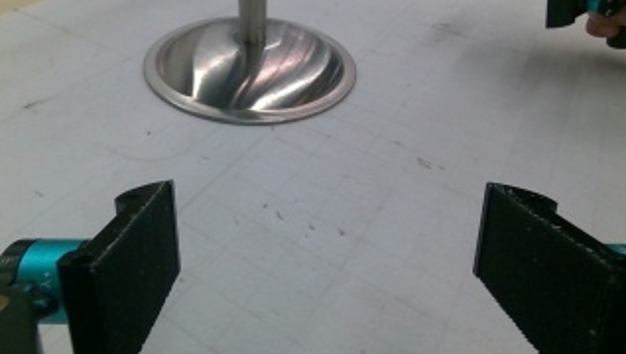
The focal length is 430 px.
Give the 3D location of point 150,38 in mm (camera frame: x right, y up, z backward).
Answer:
(-125, 106, -321)

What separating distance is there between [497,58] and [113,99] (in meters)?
0.29

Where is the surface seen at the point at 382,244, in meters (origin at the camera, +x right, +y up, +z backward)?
(0.032, -0.031, -0.199)

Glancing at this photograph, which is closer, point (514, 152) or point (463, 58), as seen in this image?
point (514, 152)

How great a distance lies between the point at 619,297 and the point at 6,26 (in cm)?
39.7

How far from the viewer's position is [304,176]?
22.7 cm

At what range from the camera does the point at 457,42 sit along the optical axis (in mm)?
372

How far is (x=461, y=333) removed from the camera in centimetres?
17.0

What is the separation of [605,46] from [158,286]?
44.8 centimetres

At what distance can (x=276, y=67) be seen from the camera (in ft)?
0.96

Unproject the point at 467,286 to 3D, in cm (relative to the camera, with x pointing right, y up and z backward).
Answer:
(6.6, -4.7, -18.8)

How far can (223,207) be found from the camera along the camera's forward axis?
20.4 cm

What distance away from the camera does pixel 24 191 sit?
19.6 centimetres

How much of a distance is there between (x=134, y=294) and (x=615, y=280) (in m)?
0.08

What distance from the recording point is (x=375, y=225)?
0.21 metres

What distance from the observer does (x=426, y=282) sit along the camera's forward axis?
0.19 metres

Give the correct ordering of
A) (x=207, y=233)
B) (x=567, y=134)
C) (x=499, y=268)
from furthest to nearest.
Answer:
(x=567, y=134), (x=207, y=233), (x=499, y=268)

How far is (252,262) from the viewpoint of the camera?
183 mm

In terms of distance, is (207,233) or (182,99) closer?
(207,233)

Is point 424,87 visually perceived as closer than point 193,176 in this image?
No

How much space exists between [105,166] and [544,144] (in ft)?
0.84

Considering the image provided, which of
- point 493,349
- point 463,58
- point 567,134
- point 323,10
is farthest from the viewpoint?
point 323,10

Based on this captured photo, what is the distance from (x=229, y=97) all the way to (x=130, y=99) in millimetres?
62
